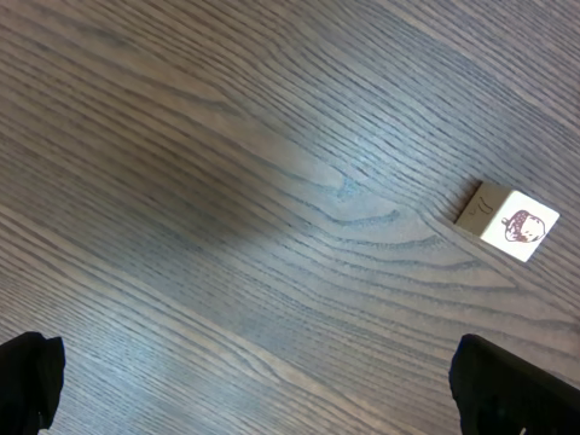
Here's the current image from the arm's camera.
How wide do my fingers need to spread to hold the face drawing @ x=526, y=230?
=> Approximately 20 millimetres
